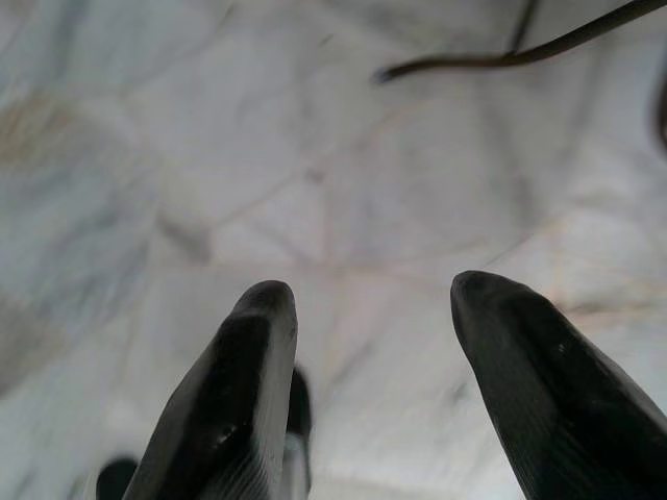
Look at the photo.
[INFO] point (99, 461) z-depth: 64.0 cm
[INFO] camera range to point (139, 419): 65.4 cm
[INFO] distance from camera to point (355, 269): 73.6 cm
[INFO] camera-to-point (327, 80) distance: 83.9 cm
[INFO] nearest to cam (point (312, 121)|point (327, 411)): point (327, 411)
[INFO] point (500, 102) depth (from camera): 84.0 cm
